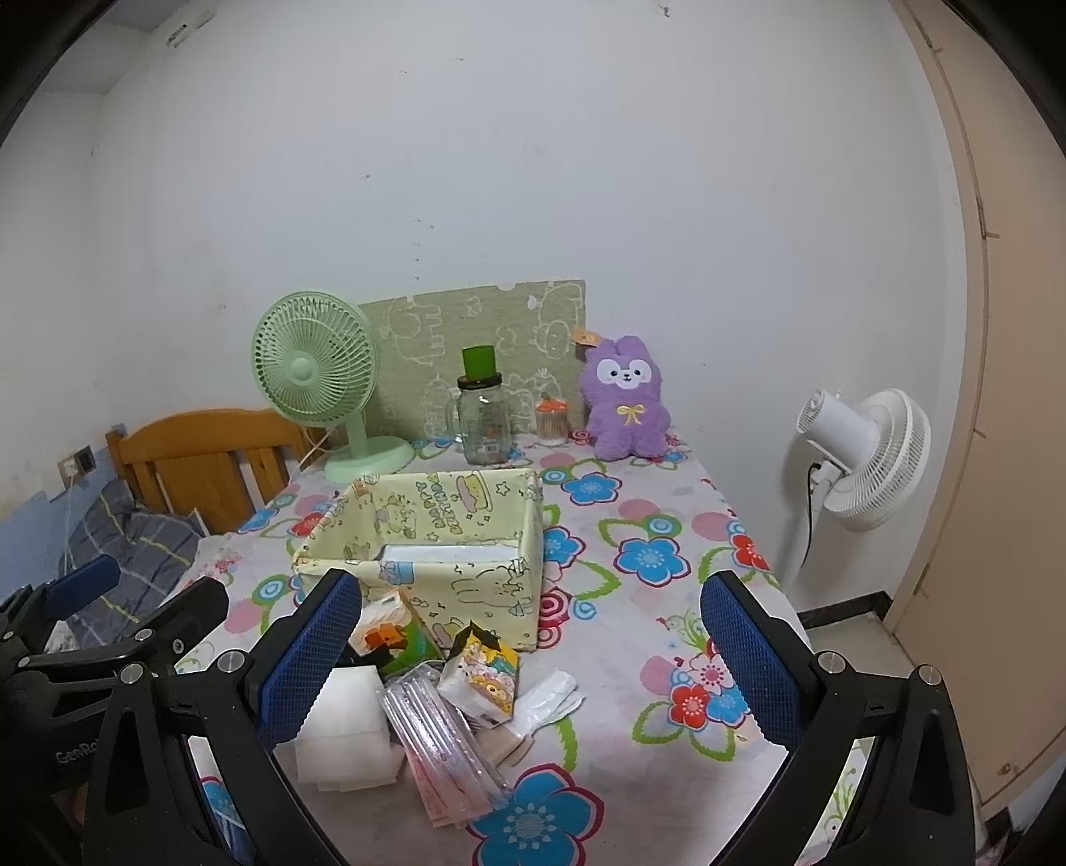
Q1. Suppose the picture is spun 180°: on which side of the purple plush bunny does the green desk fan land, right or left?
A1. Right

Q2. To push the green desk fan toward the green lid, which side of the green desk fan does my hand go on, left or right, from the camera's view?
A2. Left

